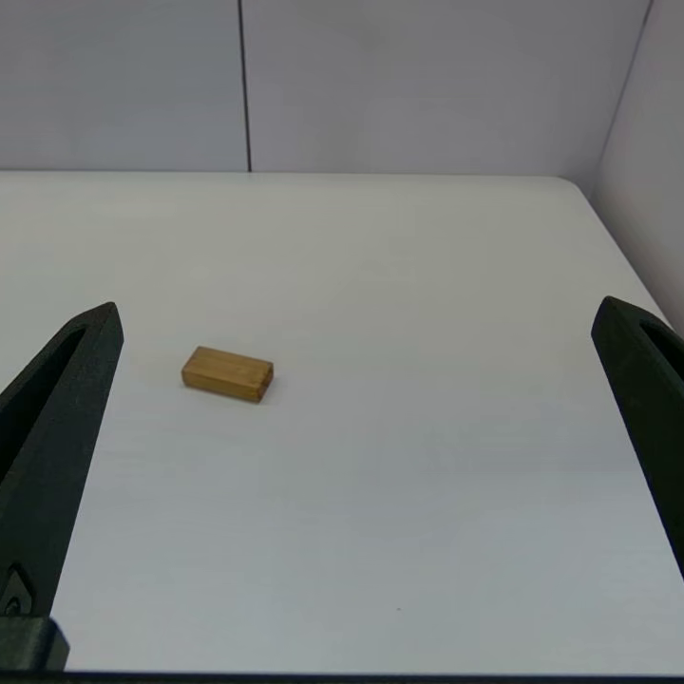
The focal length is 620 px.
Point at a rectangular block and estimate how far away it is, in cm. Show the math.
Location: (227, 373)
Endpoints: (185, 363), (268, 383)
Apparent size = √((268 − 185)² + (383 − 363)²) = 85 px
Real size ≈ 5.8 cm
Distance = focal length × real size ÷ apparent size = 620 × 5.8 ÷ 85 = 42.3 cm
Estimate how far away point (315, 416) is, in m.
0.391
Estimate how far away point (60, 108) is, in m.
0.640
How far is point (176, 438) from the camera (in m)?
0.377
